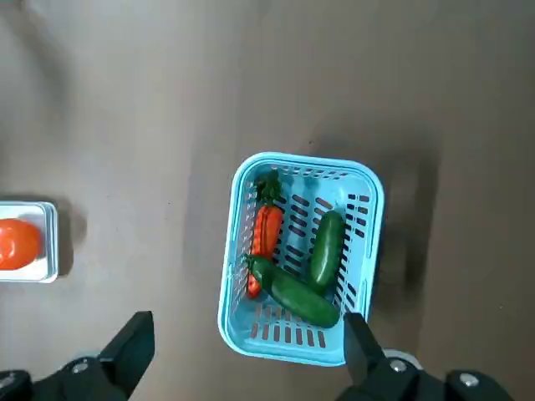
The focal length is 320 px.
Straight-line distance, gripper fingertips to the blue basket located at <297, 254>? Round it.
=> It's 17 in.
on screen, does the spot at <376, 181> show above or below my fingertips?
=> The spot at <376, 181> appears above the fingertips in the 2D image.
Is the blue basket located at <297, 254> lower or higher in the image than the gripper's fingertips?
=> The blue basket located at <297, 254> is higher in the image.
